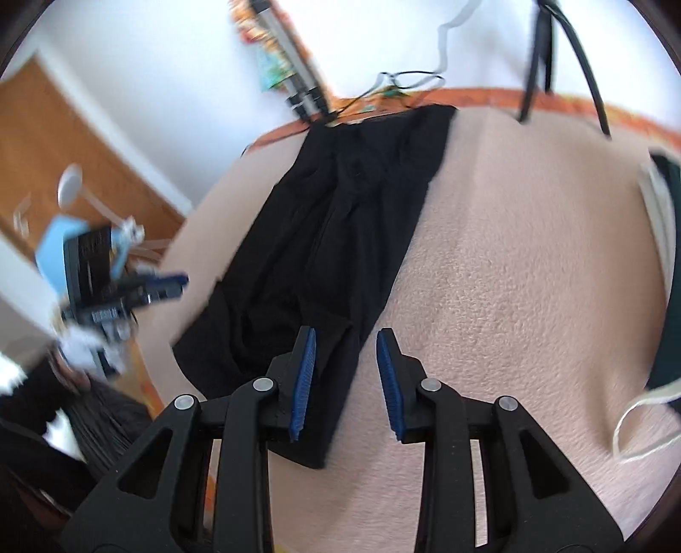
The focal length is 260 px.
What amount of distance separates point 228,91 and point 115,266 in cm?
62.7

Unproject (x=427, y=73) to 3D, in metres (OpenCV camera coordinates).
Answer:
(0.148, -0.343, 0.344)

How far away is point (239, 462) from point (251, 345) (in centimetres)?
17.9

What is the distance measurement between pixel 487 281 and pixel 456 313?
32mm

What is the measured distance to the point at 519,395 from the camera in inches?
4.44

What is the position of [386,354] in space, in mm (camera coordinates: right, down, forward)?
(16, 31, 93)

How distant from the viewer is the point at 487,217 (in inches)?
7.50

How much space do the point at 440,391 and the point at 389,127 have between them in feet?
1.055

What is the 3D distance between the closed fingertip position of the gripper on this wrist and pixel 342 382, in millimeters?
45

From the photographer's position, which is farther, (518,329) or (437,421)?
(518,329)

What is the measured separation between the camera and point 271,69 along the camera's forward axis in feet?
1.216

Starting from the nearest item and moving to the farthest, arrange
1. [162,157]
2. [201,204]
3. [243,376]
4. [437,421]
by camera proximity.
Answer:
[437,421] → [243,376] → [201,204] → [162,157]

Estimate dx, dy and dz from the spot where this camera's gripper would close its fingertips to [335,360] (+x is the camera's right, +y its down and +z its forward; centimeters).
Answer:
(-0.6, 2.1, 3.3)

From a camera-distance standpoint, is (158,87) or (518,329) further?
(158,87)

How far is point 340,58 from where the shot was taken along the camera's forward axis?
1.243 feet

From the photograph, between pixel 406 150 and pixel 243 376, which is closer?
pixel 243 376

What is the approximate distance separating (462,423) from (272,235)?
26.4cm

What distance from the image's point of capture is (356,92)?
1.463ft

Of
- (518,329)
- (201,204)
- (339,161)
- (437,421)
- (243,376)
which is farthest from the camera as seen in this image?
(201,204)

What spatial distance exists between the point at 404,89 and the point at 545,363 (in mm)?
482

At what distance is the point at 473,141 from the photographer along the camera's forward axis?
24.8 centimetres

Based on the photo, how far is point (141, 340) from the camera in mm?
334

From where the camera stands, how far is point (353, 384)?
0.559 feet

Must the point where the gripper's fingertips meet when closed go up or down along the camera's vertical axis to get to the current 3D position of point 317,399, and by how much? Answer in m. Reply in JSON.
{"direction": "down", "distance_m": 0.046}

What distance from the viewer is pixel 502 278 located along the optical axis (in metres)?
0.160

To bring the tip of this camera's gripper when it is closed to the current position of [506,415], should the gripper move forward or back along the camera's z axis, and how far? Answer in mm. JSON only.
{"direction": "back", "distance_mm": 73}

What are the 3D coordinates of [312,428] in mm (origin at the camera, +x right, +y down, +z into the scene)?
(-19, 101, 147)
